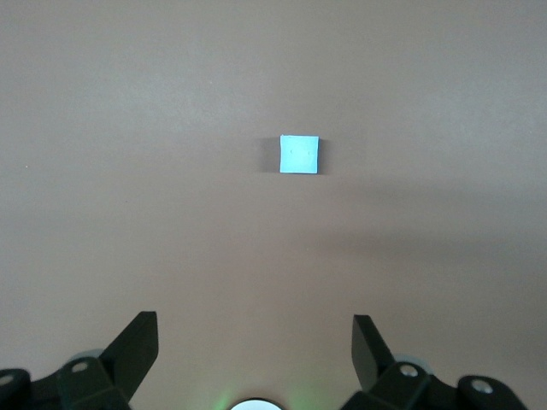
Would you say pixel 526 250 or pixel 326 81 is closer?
pixel 326 81

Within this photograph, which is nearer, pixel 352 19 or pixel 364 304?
pixel 352 19

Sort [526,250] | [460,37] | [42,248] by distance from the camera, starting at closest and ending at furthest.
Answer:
[460,37]
[526,250]
[42,248]

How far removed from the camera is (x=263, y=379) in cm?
68.8

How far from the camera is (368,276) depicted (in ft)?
2.077

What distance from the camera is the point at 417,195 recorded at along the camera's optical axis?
23.60 inches

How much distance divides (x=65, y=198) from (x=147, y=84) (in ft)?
0.889

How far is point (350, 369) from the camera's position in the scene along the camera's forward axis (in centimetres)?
67.4

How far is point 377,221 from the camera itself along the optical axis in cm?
61.2

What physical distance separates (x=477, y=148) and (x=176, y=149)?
536 mm

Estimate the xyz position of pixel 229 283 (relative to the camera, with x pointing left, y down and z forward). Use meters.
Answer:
(0.091, 0.146, 0.648)

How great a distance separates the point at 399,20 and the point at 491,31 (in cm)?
15.1

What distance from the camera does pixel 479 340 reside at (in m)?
0.649

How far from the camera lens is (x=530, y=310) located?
0.632m

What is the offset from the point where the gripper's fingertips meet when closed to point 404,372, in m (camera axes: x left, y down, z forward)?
(-0.051, -0.010, -0.060)

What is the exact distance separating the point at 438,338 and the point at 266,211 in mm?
426

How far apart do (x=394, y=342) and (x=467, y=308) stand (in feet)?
0.509

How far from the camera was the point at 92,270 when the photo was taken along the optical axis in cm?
65.5

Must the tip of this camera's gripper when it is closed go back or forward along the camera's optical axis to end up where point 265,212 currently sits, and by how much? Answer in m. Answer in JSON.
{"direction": "forward", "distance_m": 0.453}

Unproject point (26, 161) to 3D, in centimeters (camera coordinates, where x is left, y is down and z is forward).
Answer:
(46.9, -8.8, 61.7)

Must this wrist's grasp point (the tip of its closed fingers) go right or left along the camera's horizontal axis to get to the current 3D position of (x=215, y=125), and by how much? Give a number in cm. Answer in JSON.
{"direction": "left", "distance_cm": 9.7}

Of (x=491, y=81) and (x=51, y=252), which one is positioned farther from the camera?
(x=51, y=252)

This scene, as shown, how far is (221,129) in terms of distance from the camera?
59.1 cm

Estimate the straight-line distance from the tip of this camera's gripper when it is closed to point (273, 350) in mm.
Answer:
557

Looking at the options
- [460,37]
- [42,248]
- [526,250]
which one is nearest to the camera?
[460,37]

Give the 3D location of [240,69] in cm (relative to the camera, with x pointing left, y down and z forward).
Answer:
(6.2, -24.0, 57.0)

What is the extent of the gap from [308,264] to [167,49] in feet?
1.513
